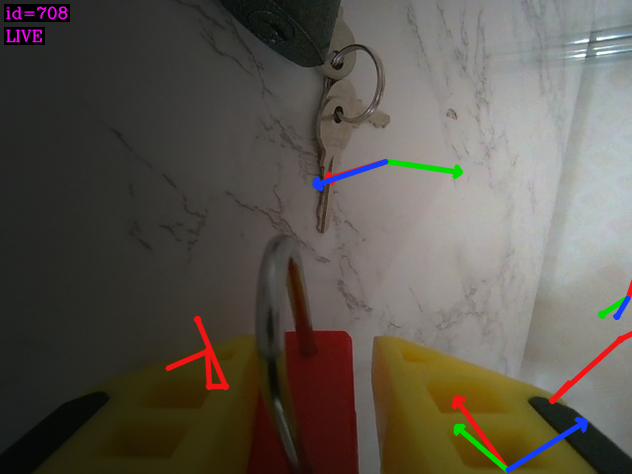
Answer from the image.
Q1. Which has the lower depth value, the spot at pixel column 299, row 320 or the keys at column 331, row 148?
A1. spot at pixel column 299, row 320

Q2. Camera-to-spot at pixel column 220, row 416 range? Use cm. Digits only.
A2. 6.2

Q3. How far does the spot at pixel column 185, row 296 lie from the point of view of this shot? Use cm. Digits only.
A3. 8.5

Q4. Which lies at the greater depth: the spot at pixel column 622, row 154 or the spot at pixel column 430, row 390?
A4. spot at pixel column 622, row 154

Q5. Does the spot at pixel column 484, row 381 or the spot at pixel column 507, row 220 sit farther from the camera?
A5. spot at pixel column 507, row 220

